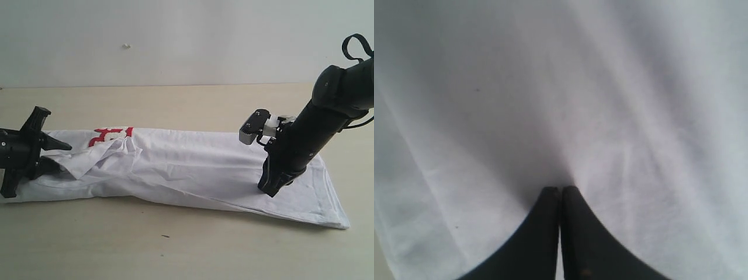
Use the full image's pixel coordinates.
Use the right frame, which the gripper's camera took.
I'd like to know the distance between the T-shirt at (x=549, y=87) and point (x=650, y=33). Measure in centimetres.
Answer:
4.4cm
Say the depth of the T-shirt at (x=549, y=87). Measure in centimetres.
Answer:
11.4cm
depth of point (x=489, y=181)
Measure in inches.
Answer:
4.7in
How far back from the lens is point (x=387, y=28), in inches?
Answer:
4.1in
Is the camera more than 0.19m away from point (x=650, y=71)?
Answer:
no
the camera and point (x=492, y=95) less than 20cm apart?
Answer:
yes
